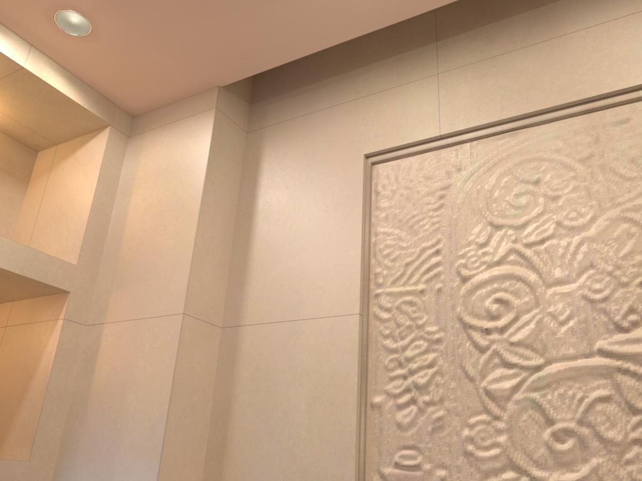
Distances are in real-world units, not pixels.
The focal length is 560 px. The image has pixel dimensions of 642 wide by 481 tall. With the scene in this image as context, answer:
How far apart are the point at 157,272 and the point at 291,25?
755 mm

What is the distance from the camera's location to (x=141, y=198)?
5.54 feet

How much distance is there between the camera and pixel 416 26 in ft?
5.20

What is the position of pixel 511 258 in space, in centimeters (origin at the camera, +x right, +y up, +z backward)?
(42, -4, -122)

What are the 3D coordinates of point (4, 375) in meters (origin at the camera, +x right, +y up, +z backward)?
(-0.90, -0.38, -1.58)

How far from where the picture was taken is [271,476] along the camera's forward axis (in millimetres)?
1289

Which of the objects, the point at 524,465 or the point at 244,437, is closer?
the point at 524,465

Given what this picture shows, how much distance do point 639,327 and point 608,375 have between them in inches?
4.3

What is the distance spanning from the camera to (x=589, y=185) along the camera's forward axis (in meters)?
1.19

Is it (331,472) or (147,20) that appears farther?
(147,20)

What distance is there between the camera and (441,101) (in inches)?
56.8

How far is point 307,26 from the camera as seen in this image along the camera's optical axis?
57.5 inches

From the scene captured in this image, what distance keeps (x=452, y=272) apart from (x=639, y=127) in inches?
19.7

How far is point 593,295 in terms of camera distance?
1.11 metres

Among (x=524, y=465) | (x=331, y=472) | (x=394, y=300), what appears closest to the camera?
(x=524, y=465)

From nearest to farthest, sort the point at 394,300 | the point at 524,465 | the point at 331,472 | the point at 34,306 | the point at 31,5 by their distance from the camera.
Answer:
the point at 524,465, the point at 331,472, the point at 394,300, the point at 31,5, the point at 34,306

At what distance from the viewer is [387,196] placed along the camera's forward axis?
4.75 feet

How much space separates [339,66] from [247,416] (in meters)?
1.04

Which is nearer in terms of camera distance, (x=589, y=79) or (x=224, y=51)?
(x=589, y=79)

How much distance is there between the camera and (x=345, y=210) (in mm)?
1470

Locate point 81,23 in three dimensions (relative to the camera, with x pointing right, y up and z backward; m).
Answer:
(-0.64, 0.58, -1.49)

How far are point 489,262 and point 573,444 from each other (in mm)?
402

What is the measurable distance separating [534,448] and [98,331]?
1.15 m
